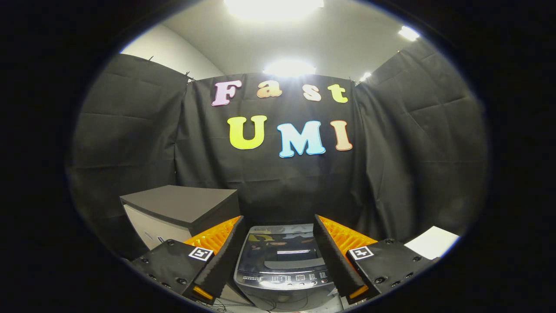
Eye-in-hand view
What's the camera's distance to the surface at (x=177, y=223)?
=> 8.9in
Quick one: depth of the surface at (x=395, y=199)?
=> 28.7in
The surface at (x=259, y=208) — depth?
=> 40.5in
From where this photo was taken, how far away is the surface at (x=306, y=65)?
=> 81.6in
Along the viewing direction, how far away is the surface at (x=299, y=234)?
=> 20.5in
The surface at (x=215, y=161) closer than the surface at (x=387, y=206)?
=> nope
